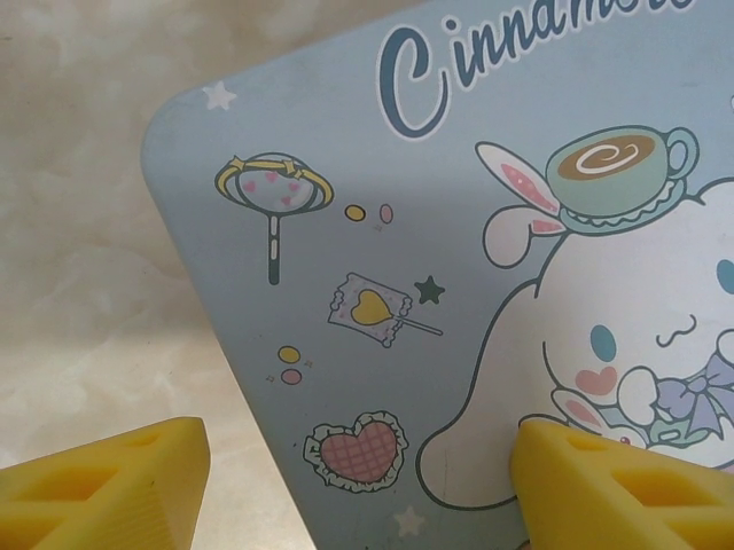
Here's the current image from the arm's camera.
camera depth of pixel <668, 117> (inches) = 4
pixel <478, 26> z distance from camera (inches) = 4
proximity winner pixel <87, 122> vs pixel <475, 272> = pixel <475, 272>
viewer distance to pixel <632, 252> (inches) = 4
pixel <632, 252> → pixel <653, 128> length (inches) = 1
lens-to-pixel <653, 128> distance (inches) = 4
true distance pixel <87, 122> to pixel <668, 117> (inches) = 7
